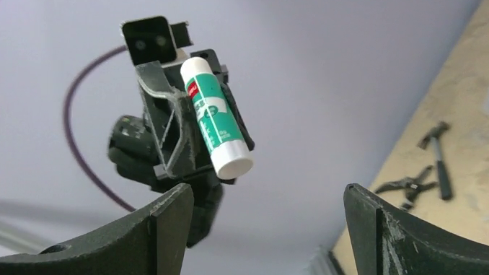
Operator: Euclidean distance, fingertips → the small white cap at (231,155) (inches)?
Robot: The distance from the fingertips to the small white cap at (231,155) is 1.3 inches.
